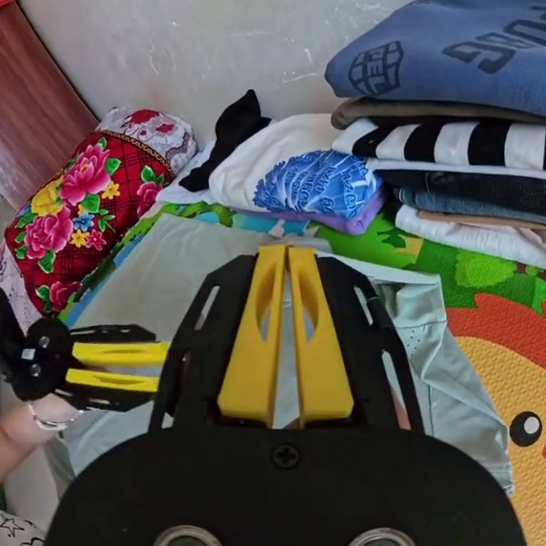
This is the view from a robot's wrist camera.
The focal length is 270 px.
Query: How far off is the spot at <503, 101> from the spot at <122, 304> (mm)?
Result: 757 mm
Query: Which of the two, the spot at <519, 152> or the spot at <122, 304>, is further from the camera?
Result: The spot at <122, 304>
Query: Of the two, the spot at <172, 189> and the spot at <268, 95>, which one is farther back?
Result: The spot at <172, 189>
